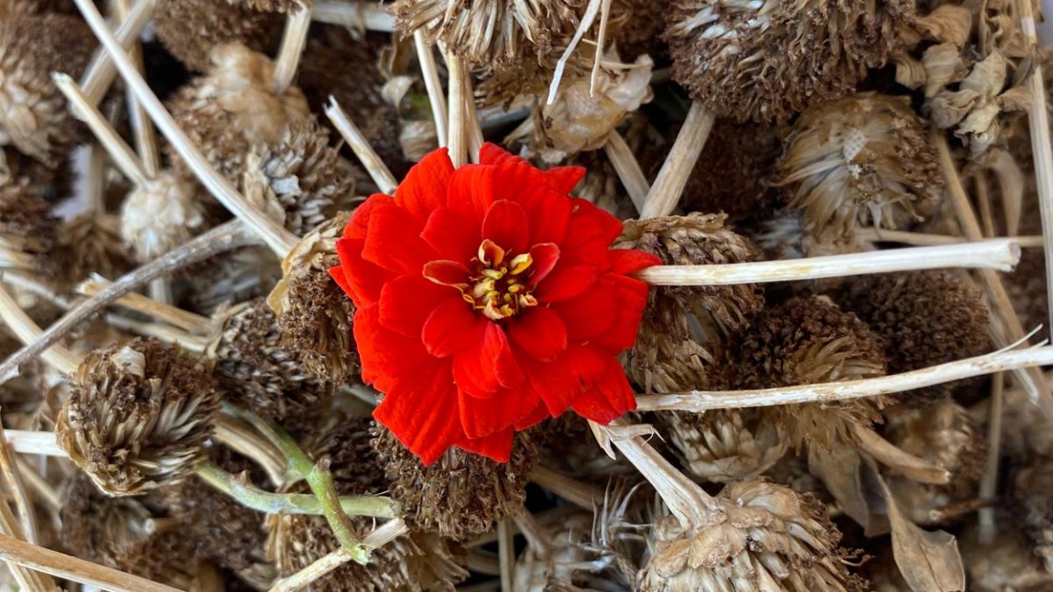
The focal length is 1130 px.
### What's the minimum gripper opening that fits around the brown plant debris at pixel (137, 416), in mm? A rough figure will do. Say it as you would aloud.
twenty-seven millimetres

### What's the minimum gripper opening that fits around the green stem at pixel (293, 499), in mm? A rough figure will do. Say it as you would aloud.
three millimetres

### What's the minimum gripper opening that fits around the red flower, in mm? A rough figure will do. Say it as you would aloud.
fifty millimetres

### Looking at this picture, how long is the tan colored stalk at pixel (844, 263), in mm? A rough figure will do. Say it as you would aloud.
fifty-three millimetres

### Seen from the camera, which is farther off, the green stem at pixel (293, 499) or the tan colored stalk at pixel (844, 263)?
the green stem

